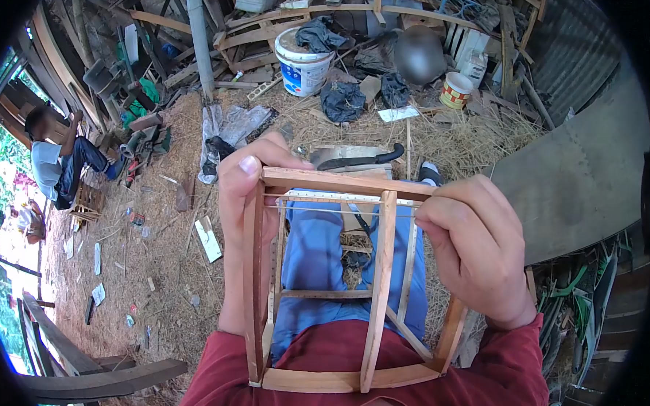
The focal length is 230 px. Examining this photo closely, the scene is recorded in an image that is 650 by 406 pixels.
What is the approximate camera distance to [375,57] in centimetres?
117.3

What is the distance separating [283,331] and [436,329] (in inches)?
28.07

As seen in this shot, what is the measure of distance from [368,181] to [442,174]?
3.293 feet

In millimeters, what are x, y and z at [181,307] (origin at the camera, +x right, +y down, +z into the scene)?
(-676, 498, 820)

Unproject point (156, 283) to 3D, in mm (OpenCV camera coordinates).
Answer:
(-859, 416, 855)

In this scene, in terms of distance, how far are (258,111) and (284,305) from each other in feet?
3.423

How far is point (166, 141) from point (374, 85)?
50.00 inches

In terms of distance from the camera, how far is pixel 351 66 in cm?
124.9

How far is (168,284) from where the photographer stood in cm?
86.1

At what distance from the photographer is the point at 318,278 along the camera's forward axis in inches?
18.79

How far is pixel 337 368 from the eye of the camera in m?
0.227

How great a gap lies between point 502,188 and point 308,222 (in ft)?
2.951

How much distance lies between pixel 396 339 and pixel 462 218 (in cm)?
30.0

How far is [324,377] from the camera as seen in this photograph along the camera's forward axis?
182mm

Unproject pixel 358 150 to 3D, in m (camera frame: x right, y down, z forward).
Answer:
(0.130, -0.199, 0.839)

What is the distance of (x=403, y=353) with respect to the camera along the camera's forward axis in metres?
0.252

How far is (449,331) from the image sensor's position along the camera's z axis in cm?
19.4

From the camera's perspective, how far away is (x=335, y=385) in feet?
0.564
